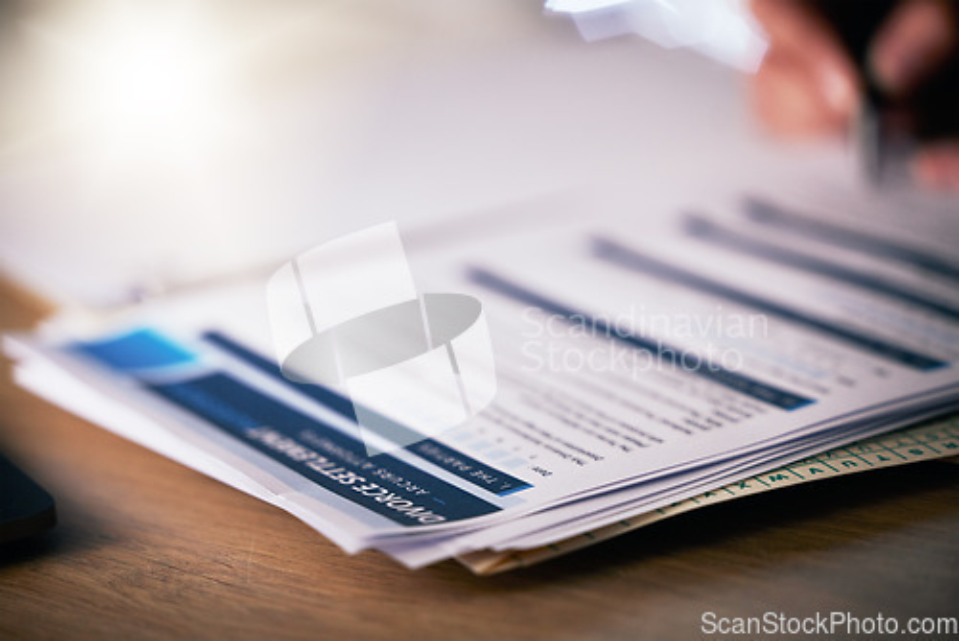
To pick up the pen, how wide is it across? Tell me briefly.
My estimate is 1.2 cm.
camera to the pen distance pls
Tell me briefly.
Its depth is about 57.3 cm.
